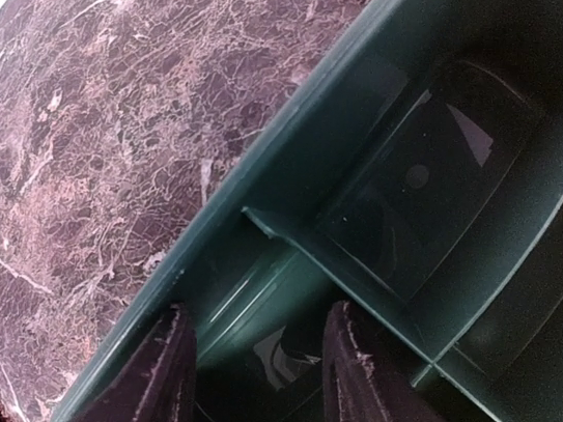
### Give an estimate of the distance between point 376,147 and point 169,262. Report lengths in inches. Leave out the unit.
4.0

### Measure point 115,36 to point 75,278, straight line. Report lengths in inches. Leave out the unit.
5.9

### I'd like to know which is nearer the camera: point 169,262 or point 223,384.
point 169,262

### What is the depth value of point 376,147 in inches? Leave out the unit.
5.6

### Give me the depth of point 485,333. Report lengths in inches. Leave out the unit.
5.3

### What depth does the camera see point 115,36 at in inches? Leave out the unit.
7.3

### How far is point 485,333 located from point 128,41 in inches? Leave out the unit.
9.6

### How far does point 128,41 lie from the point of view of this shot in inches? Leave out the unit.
7.2

